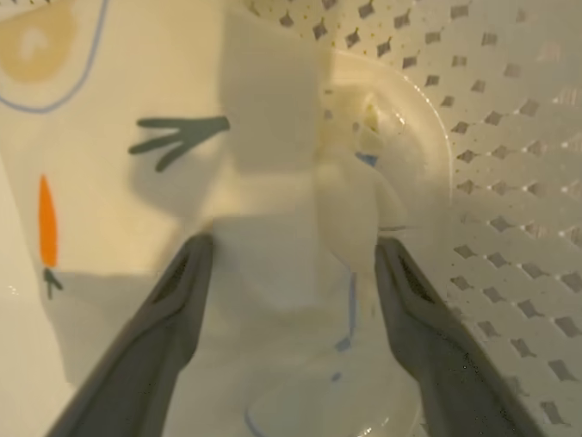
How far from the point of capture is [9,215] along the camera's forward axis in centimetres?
17.9

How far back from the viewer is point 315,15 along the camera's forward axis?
13.6cm

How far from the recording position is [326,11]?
13.1 cm

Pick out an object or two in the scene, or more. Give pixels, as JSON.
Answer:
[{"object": "small blue fabric scrap", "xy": [367, 158]}, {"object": "small rectangular cream plastic basket", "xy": [518, 146]}, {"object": "pale yellow soft fabric clothes", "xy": [133, 162]}]

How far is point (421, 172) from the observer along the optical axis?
5.72 inches

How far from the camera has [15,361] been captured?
0.623 ft
